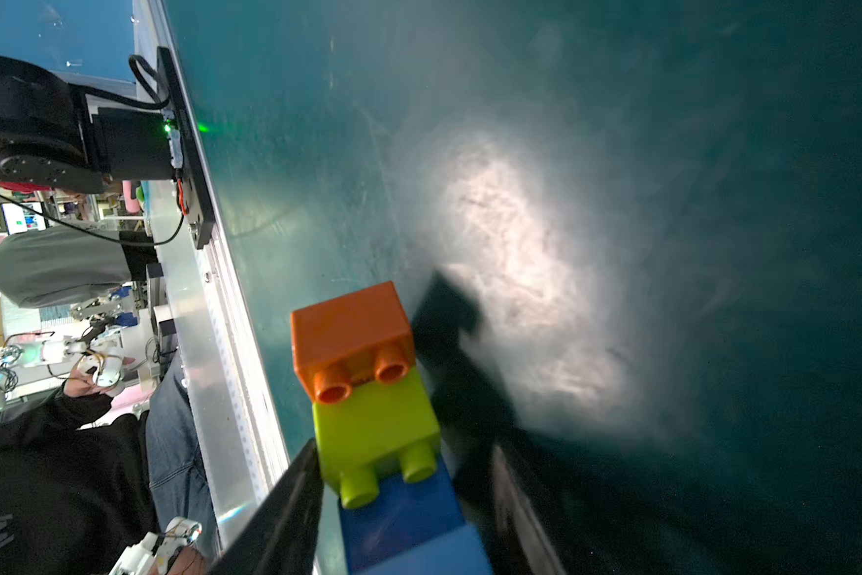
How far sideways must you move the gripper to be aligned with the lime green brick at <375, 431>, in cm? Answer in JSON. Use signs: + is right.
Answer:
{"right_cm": -1.0}
